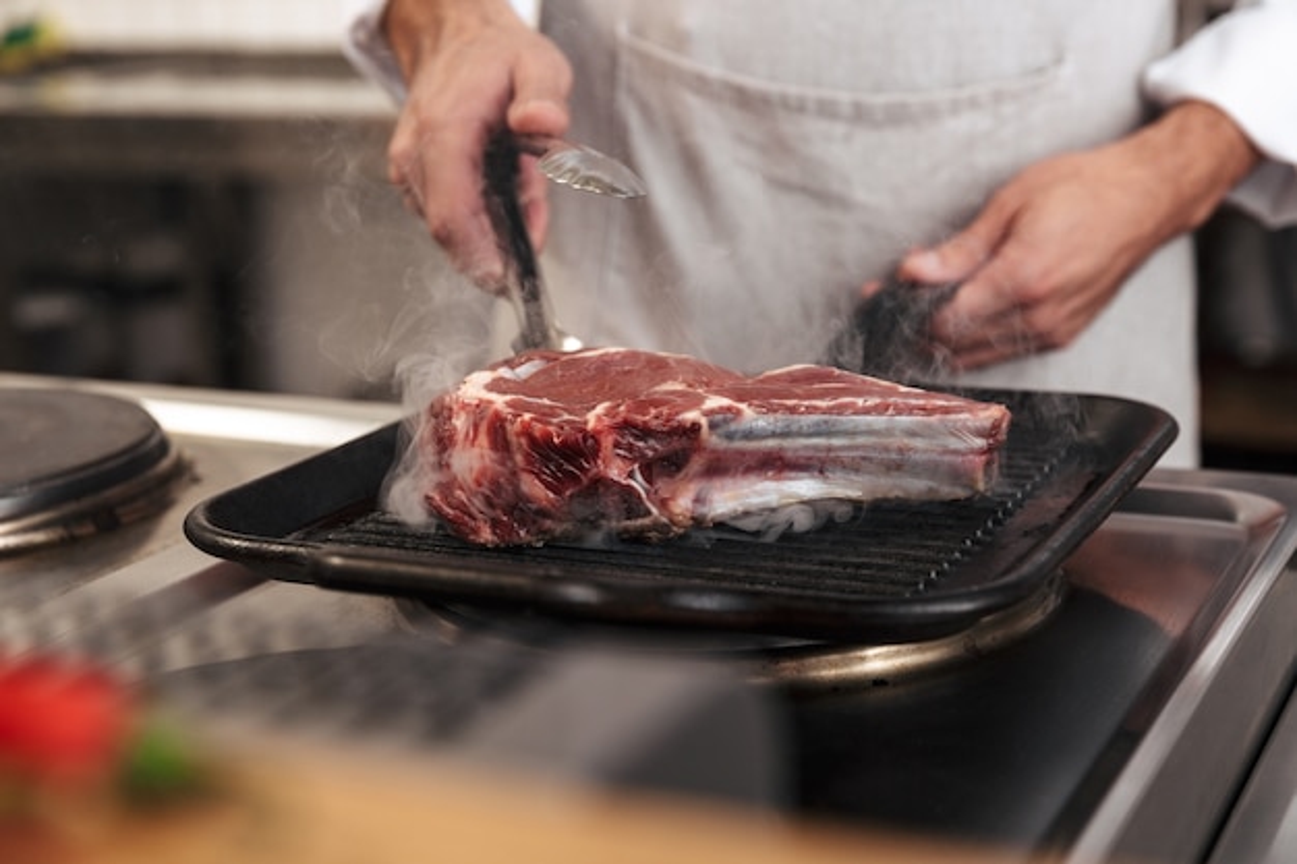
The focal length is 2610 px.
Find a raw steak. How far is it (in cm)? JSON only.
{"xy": [686, 444], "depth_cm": 86.4}
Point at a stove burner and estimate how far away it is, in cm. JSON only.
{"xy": [757, 647], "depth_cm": 79.1}
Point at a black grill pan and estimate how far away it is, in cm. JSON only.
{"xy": [724, 566], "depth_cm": 82.1}
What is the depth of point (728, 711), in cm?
49.1
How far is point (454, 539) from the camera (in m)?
0.861
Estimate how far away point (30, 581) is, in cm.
87.5
